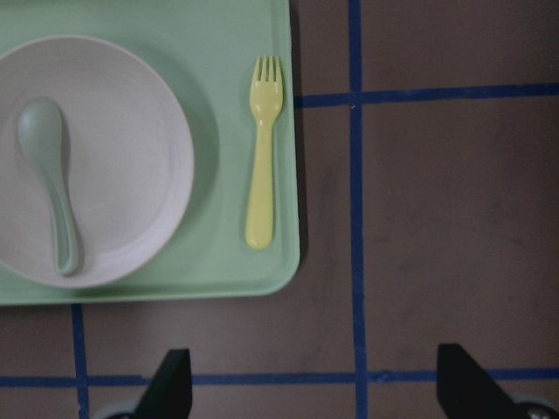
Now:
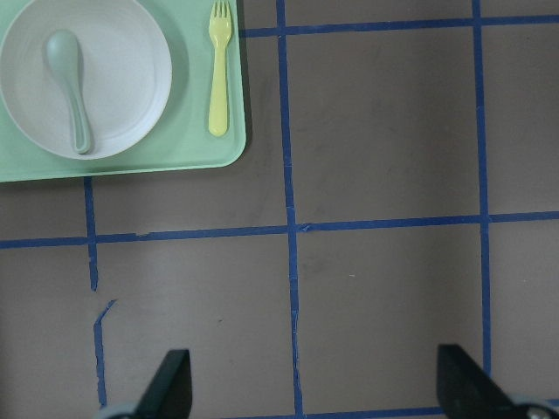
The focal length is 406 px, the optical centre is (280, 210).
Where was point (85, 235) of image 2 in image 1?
[72, 375]
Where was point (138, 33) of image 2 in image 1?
[146, 101]
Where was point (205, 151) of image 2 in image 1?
[241, 269]
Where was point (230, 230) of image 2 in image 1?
[273, 377]
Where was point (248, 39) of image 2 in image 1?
[306, 111]
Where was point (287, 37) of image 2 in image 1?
[364, 107]
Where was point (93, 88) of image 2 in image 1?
[83, 179]
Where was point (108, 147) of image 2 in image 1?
[104, 266]
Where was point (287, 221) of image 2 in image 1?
[355, 367]
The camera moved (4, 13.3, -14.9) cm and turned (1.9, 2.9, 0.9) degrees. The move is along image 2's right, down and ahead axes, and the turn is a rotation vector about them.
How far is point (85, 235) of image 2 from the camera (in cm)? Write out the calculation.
Match in image 1: (72, 375)
Lens distortion: small
Without the rotation = (72, 375) rotated by (-1.9, -2.9, -0.9) degrees = (45, 399)
Parallax in y = 399 − 235 = 164 px
Pixels from centre = 399 − 210 = 189 px
Depth = (focal length × move down − pixels from centre × move ahead) / parallax = (406 × 13.3 − 189 × (-14.9)) / 164 = (5399.8 − (-2816.1)) / 164 = 8215.9 / 164 = 50.1 cm
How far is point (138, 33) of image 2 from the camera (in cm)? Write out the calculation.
Match in image 1: (146, 101)
Lens distortion: small
Without the rotation = (146, 101) rotated by (-1.9, -2.9, -0.9) degrees = (122, 116)
Parallax in y = 116 − 33 = 83 px
Pixels from centre = 116 − 210 = -94 px
Depth = (focal length × move down − pixels from centre × move ahead) / parallax = (406 × 13.3 − (-94) × (-14.9)) / 83 = (5399.8 − 1400.6) / 83 = 3999.2 / 83 = 48.2 cm
